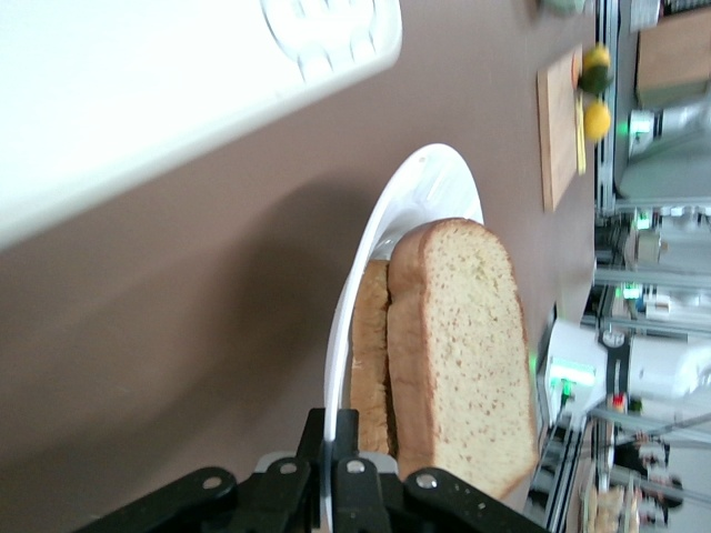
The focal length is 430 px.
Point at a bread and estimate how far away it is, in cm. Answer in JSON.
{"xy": [369, 376], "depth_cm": 18.1}
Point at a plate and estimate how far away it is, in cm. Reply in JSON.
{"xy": [433, 188], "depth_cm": 22.2}
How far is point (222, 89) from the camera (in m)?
0.206
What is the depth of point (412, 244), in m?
0.187
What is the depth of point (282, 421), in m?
0.255
